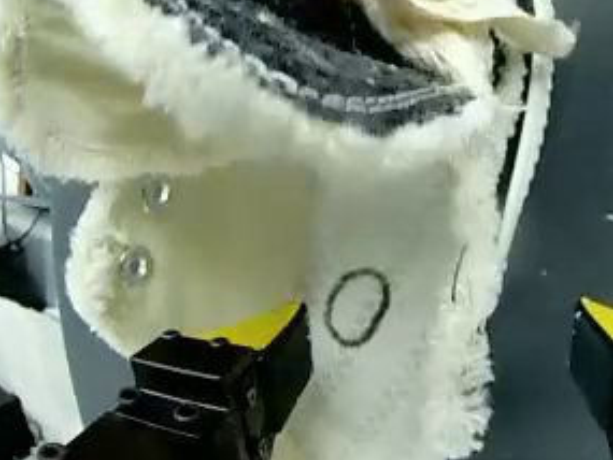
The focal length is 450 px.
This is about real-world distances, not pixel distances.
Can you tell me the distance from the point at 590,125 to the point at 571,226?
39 mm

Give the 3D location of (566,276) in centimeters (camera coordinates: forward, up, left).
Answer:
(15.2, -2.1, -9.6)

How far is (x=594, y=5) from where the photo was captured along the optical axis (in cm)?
13.0

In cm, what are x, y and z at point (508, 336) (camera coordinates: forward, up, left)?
(16.3, -4.4, -7.6)

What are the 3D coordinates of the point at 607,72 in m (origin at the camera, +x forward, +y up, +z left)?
(0.133, 0.057, -0.109)

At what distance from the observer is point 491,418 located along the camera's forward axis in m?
0.171

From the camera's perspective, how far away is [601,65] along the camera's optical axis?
0.438 ft

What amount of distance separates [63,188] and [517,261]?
0.782 feet

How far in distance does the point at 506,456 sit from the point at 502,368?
0.156 ft

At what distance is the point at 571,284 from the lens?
15.2 cm

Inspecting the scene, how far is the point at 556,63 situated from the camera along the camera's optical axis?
140 millimetres

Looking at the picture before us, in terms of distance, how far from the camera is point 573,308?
15.3 centimetres

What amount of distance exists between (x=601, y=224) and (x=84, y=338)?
0.913ft

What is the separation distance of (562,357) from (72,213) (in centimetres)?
25.4

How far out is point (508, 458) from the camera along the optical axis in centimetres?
17.2

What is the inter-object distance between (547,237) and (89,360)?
262 millimetres

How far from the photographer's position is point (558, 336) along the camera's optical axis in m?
0.156

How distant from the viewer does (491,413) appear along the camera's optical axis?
171 millimetres
